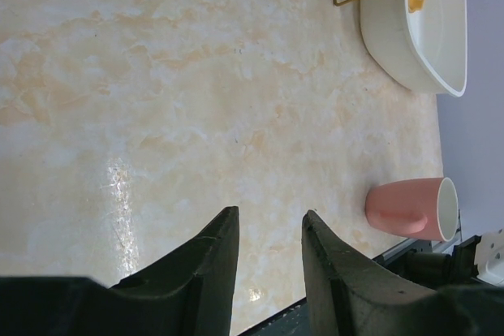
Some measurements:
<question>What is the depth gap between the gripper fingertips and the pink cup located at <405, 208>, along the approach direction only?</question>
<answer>Around 170 mm forward.</answer>
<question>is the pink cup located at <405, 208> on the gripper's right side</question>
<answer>Yes</answer>
